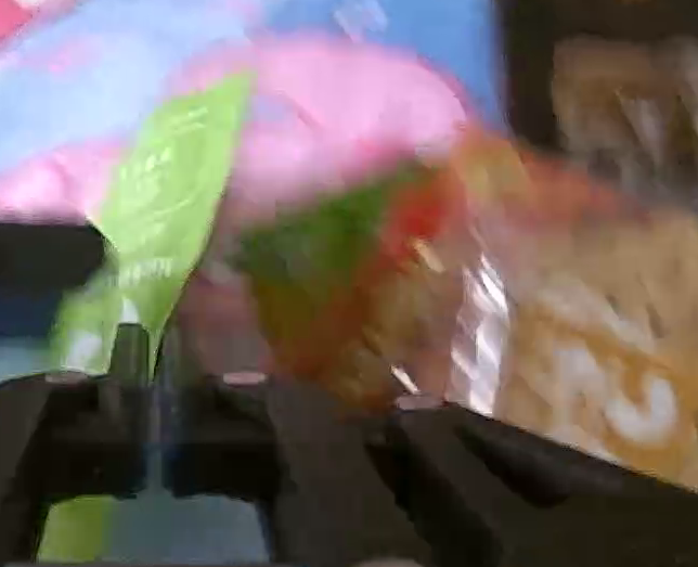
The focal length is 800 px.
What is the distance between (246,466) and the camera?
9.1 cm

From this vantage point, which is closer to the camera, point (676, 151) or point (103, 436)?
point (103, 436)

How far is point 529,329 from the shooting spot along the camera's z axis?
159 millimetres

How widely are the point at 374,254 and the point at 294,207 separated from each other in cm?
3.7

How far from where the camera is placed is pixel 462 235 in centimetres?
17.8

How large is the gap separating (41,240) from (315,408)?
86 millimetres

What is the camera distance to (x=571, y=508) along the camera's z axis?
0.243 feet

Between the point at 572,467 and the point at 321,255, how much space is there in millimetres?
133

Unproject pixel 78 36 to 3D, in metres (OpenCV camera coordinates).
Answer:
(-0.116, -0.107, 0.326)

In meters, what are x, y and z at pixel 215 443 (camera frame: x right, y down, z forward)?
(-0.015, 0.018, 0.090)

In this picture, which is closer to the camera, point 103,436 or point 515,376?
point 103,436

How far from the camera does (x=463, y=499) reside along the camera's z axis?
76 millimetres

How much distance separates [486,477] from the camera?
0.081m

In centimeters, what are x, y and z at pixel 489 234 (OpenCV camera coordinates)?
(3.0, -1.0, 17.3)

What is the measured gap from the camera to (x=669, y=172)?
0.643 ft

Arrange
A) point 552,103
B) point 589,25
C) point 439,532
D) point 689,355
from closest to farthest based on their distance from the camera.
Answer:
1. point 439,532
2. point 689,355
3. point 589,25
4. point 552,103

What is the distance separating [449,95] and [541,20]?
71mm

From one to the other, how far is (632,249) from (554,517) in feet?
0.338

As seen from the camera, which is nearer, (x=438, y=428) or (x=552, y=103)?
(x=438, y=428)

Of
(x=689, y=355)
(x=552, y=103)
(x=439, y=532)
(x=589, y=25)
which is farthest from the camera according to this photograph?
(x=552, y=103)

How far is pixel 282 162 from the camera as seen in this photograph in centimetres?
24.6

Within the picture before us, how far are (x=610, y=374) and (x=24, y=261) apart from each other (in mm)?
118

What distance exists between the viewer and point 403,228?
0.633 ft
